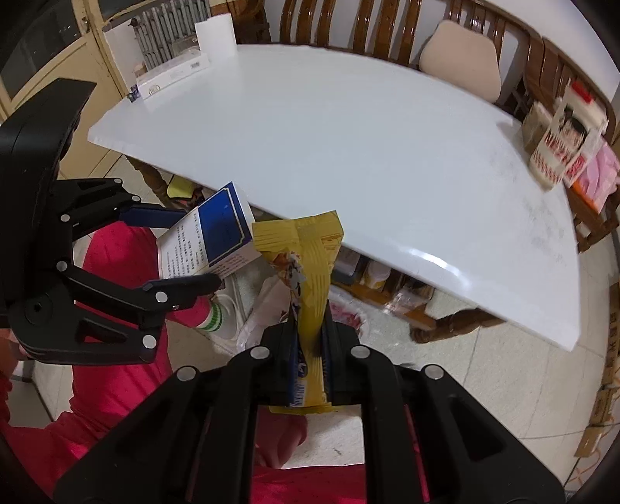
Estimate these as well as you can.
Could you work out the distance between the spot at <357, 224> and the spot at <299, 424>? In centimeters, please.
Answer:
About 55.9 cm apart.
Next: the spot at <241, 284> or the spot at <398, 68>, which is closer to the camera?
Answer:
I'd say the spot at <398, 68>.
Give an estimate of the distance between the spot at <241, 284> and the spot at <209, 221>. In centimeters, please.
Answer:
Best guess: 61.8 cm.
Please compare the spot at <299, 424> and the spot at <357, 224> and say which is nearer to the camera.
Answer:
The spot at <357, 224> is the nearer one.
